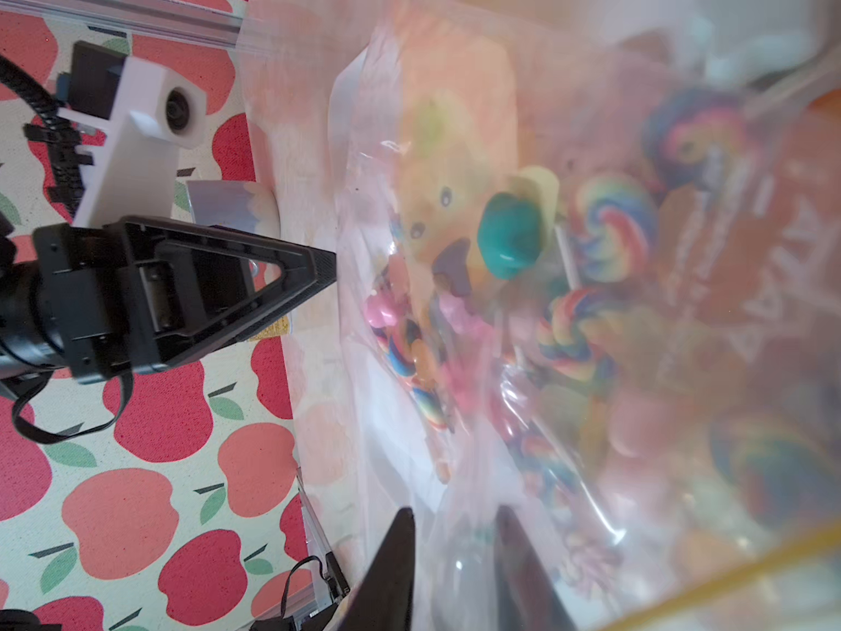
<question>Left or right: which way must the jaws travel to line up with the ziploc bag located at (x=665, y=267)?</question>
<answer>Right.</answer>
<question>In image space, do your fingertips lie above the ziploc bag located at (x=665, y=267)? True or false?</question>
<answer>False.</answer>
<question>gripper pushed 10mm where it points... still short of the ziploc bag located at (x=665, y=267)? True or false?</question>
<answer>True.</answer>
